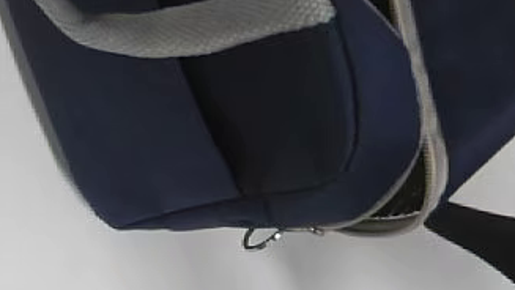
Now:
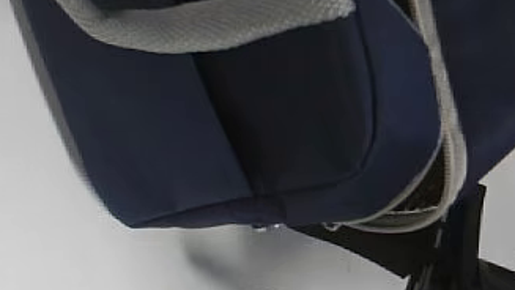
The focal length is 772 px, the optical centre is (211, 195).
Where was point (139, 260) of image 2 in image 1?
[128, 261]
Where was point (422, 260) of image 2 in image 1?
moved
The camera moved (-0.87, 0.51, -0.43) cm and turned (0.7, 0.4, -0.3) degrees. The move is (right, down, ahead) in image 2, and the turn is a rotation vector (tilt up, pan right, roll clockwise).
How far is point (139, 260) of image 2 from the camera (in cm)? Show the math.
In image 1: (128, 261)
Lens distortion: small
With the camera's turn undone = (128, 261) rotated by (-0.7, -0.4, 0.3) degrees = (122, 270)
Disparity in x = 122 - 139 = -17 px
Pixels from centre = 122 - 211 = -89 px
Depth = (focal length * move right - pixels from centre * move ahead) / disparity = (772 * (-0.87) - (-89) * (-0.43)) / (-17) = (-671.64 - 38.27) / (-17) = -709.91 / (-17) = 41.8 cm
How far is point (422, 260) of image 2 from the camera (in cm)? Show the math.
In image 1: it moved, so can't triangulate
Depth by eye ~ 33.4 cm
